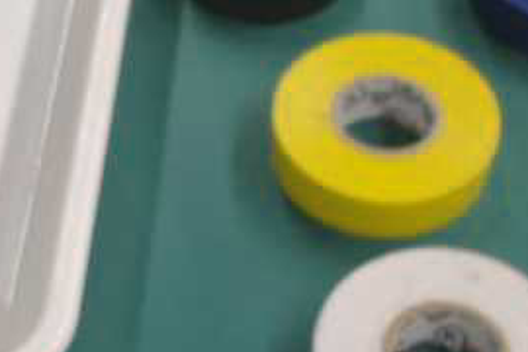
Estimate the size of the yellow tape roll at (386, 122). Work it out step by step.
Physical size ≈ 7.4 cm
Opposite edges: (274, 135), (499, 135)
Apparent size = 499 − 274 = 225 px
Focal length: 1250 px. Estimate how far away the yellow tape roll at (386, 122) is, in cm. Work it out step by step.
Depth = focal length × physical size ÷ apparent size = 1250 × 7.4 ÷ 225 = 41.1 cm
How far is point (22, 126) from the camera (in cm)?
43.9
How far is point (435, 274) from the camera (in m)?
0.377
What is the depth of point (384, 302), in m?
0.373
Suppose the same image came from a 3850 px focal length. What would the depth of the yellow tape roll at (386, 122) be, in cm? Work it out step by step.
Depth = focal length × physical size ÷ apparent size = 3850 × 7.4 ÷ 225 = 126.6 cm
